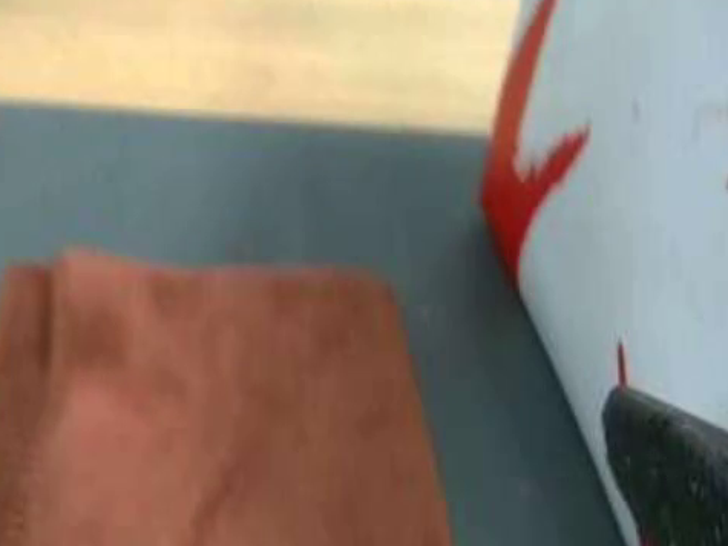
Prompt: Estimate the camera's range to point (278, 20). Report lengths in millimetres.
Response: 566 millimetres

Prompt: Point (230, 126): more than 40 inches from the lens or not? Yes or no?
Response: No

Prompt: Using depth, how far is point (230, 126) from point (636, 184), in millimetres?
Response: 253 millimetres

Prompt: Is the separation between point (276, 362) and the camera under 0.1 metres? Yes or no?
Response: No

